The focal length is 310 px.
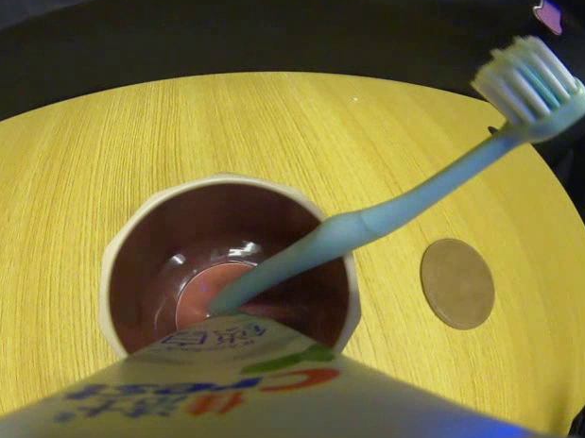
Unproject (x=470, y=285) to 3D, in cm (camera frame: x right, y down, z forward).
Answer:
(21.4, 7.8, 30.5)

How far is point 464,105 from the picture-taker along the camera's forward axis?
1.650 ft

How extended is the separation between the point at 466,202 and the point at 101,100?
54.1 cm

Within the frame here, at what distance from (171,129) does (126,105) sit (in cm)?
9.9

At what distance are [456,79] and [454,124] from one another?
13.5 centimetres

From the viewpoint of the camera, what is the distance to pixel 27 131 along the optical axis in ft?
1.030

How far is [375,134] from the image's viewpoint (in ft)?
1.286

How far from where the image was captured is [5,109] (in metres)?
0.268

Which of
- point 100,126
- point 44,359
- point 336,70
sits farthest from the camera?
point 336,70

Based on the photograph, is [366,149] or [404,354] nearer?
[404,354]

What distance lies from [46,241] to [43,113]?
10.65 inches

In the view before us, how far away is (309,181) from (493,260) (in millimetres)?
268

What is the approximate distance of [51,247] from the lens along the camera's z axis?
25.0cm

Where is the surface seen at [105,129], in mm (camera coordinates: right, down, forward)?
(-238, -146, 331)

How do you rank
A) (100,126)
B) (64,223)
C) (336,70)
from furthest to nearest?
(336,70)
(100,126)
(64,223)

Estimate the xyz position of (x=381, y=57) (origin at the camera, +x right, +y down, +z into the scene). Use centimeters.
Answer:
(15.4, -29.8, 40.8)

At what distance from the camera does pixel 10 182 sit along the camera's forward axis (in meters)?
0.275

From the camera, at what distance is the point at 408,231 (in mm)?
326

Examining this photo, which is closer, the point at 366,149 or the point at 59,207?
the point at 59,207

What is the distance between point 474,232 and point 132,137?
17.96 inches

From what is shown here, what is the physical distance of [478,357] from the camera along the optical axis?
26.8 centimetres

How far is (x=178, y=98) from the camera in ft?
1.214

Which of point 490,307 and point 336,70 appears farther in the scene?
point 336,70
